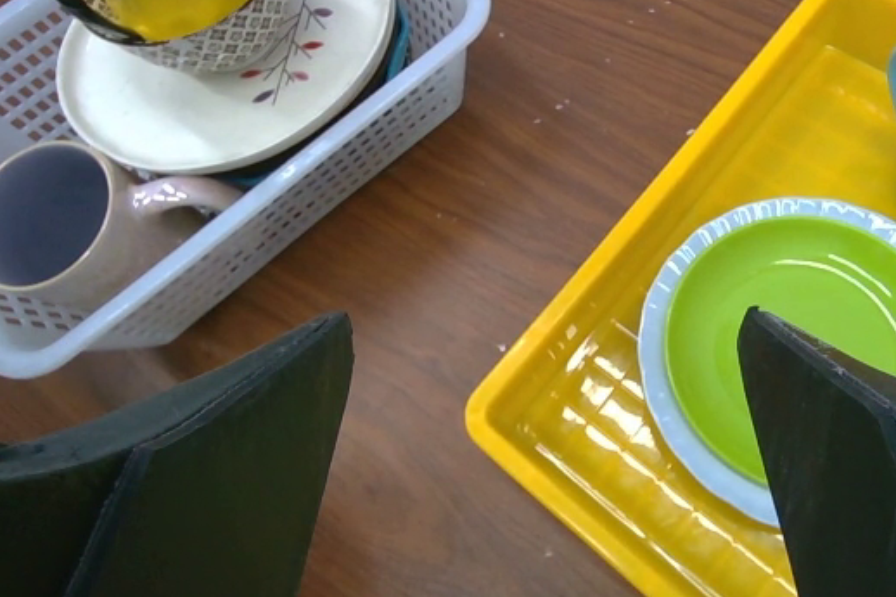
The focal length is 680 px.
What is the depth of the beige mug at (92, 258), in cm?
38.0
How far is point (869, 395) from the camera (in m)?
0.093
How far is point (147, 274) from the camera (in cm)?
35.8
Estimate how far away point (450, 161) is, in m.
0.485
